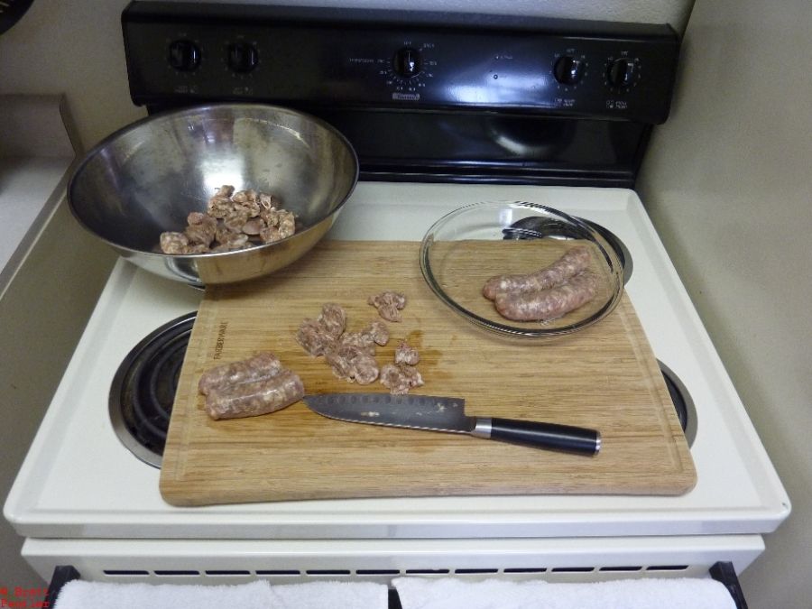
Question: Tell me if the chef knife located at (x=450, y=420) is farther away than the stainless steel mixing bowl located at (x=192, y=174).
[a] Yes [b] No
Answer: b

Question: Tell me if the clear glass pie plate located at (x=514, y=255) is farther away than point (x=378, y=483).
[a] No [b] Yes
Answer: b

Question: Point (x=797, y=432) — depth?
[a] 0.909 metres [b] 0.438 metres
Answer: a

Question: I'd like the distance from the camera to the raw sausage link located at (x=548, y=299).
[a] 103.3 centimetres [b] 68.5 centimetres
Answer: a

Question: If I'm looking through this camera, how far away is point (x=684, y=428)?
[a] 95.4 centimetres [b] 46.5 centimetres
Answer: a

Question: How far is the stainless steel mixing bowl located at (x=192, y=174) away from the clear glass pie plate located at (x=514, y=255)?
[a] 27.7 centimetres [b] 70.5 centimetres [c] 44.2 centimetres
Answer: c

